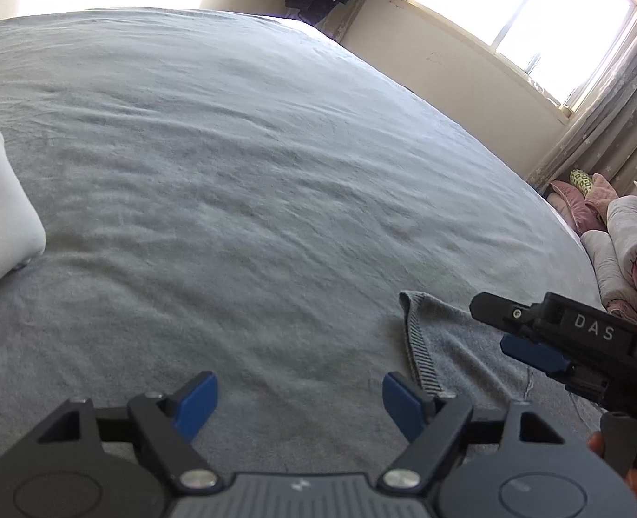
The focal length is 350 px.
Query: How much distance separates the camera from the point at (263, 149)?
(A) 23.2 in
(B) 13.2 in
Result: B
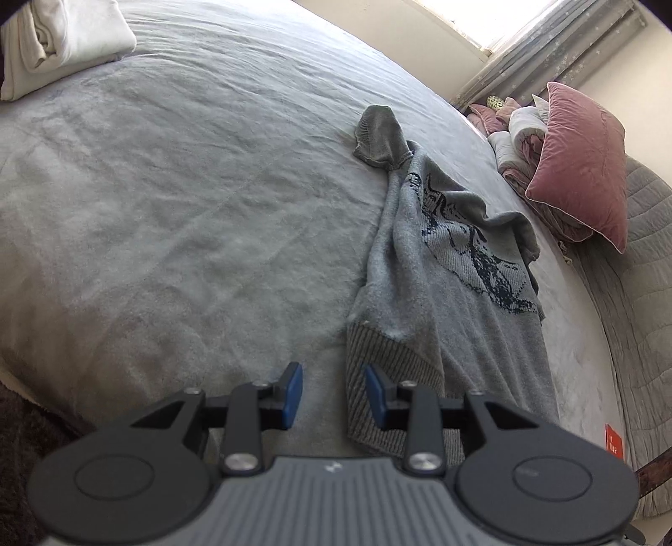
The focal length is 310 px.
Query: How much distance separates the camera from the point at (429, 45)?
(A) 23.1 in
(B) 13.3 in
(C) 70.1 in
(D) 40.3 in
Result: C
